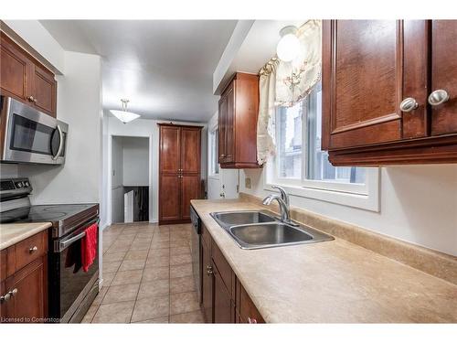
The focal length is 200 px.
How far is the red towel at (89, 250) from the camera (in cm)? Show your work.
Endpoints: (89, 226), (87, 271)
True size ≈ 35.7 cm
Apparent size = √((89 − 87)² + (271 − 226)²) = 45 px
Distance = focal length × true size ÷ apparent size = 200 × 35.7 ÷ 45 = 158.7 cm
